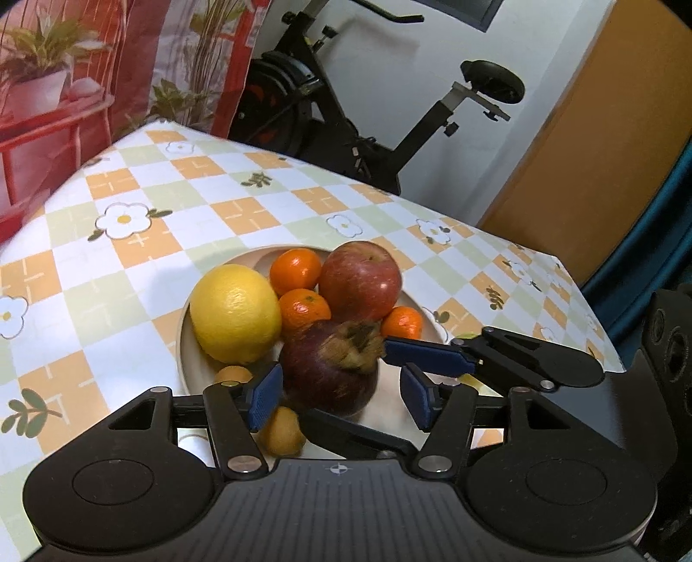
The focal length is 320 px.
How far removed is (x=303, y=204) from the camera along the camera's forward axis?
0.362 m

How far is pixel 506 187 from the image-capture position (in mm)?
626

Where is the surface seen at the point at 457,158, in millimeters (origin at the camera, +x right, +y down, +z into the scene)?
(468, -530, 1144)

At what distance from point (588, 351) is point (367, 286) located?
0.431m

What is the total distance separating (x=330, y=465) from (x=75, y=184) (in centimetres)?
36.2

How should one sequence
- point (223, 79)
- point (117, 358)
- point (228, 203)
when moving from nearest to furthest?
point (117, 358)
point (228, 203)
point (223, 79)

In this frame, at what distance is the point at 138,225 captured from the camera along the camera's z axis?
24.1cm

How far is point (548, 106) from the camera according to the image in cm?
83.9

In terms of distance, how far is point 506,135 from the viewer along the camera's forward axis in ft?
3.330

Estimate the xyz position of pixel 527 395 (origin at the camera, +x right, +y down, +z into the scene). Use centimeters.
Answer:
(5.8, 3.2, 8.4)

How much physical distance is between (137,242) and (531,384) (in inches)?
11.42

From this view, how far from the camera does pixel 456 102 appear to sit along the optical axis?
80.3 cm

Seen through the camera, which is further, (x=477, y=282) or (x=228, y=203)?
(x=477, y=282)

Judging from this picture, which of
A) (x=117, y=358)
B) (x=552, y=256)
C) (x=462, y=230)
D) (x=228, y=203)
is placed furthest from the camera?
(x=552, y=256)

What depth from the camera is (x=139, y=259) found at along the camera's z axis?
219mm

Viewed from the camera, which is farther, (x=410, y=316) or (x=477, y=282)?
(x=477, y=282)

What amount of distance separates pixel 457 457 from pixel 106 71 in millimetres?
838

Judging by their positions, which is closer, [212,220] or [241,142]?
[212,220]

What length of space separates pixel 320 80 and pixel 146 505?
3.766ft

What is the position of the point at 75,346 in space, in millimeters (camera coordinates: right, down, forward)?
(-168, 35, 154)

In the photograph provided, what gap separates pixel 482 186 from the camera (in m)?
1.160

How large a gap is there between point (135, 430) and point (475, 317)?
337 millimetres

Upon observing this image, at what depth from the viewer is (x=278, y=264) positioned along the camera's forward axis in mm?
229
